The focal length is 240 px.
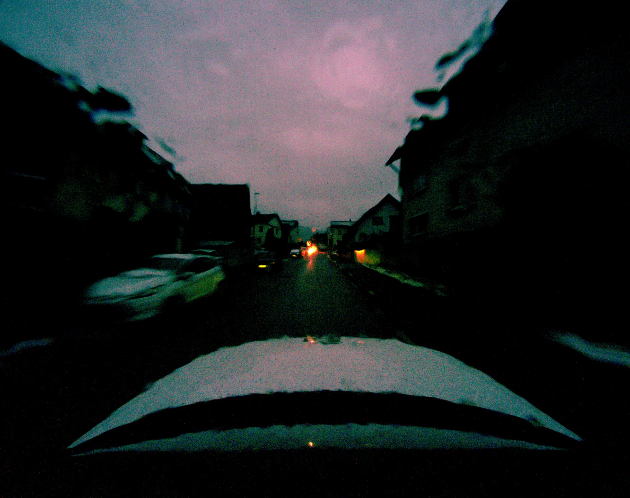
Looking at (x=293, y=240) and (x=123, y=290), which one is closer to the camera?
(x=123, y=290)

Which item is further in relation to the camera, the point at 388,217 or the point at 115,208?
the point at 388,217

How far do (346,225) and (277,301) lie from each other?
2480 inches

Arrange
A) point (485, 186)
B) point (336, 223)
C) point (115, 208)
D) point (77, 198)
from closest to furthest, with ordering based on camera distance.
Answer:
point (485, 186), point (77, 198), point (115, 208), point (336, 223)

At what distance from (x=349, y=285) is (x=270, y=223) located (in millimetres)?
42932

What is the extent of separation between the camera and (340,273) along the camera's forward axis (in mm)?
14263

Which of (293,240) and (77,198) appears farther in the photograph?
(293,240)

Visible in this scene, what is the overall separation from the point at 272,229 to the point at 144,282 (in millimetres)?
38775

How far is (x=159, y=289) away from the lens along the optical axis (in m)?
4.91

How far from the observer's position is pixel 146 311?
184 inches

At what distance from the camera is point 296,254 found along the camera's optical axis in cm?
3922

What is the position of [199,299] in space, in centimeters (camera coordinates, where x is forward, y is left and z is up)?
(643, 326, -139)

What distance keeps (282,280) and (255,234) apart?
1586 inches

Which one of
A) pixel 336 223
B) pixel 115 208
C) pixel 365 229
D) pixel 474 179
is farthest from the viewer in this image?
pixel 336 223

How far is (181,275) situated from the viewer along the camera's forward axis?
563 cm

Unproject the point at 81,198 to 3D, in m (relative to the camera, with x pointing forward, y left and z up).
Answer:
(11.95, 12.09, 2.48)

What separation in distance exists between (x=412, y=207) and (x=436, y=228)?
3.16m

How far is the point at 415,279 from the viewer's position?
9.61m

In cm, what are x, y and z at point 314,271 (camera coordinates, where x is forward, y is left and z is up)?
(1587, 33, -158)

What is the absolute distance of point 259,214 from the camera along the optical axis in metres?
53.2

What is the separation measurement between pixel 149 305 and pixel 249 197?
21.8 metres

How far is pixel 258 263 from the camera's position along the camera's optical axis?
52.0 feet

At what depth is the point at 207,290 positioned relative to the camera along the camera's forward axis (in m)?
6.71
